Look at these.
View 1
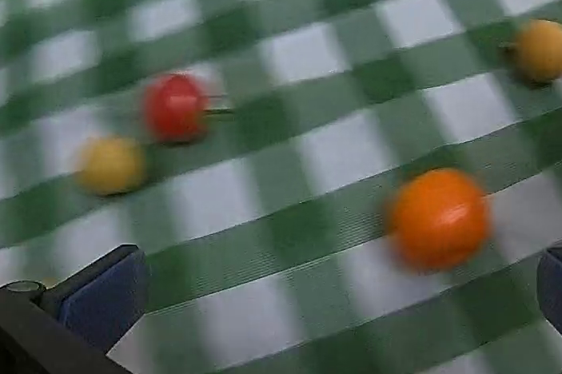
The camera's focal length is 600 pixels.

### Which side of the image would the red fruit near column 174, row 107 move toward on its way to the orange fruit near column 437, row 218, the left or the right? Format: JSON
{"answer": "right"}

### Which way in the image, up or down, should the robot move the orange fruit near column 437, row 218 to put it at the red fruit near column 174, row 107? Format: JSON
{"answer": "up"}

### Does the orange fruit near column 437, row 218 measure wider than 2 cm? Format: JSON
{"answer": true}

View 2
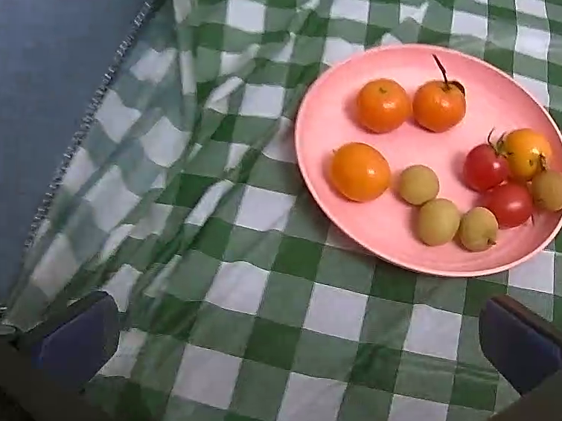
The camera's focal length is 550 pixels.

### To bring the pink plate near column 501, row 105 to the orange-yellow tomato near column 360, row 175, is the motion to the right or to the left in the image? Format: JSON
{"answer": "left"}

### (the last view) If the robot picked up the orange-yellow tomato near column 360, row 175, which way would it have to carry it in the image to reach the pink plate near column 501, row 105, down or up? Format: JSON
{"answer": "up"}

